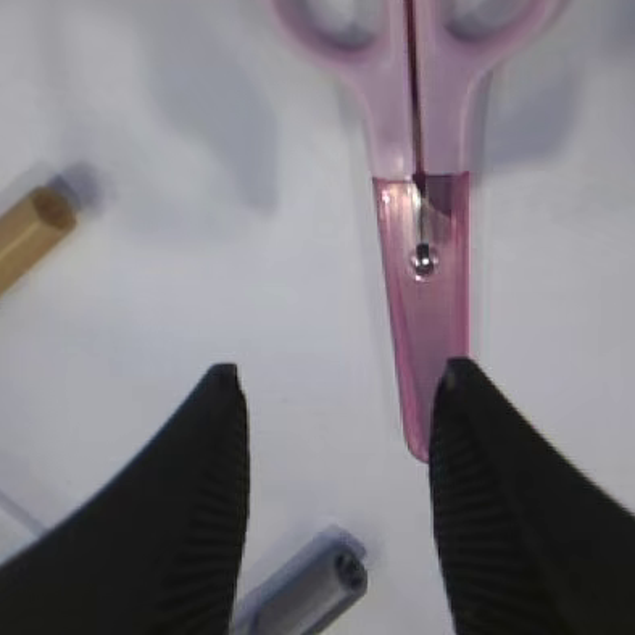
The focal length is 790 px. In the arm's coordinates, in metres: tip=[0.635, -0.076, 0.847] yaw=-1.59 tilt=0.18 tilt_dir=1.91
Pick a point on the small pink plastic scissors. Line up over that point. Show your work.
Small pink plastic scissors: pixel (416, 152)
Going straight down, the gripper lands at: (367, 234)
Error right in the image ≈ 0.010 m
Error up in the image ≈ 0.020 m
Image right, in the arm's axes = (cos(yaw), sin(yaw)) = (cos(-1.59), sin(-1.59)) = (-0.019, -1.000)
Image up, in the arm's axes = (-sin(yaw), cos(yaw)) = (1.000, -0.019)
Move = error right × image right + error up × image up = 0.010 × (-0.019, -1.000) + 0.020 × (1.000, -0.019) = (0.020, -0.010) m
Target = tip + move = (0.635, -0.076) + (0.020, -0.010) = (0.655, -0.086) m
Length of the move = √(0.020² + (-0.010)²) = 0.022 m
Already lined up (within 0.02 m)? 0.022 ≥ 0.02, so no
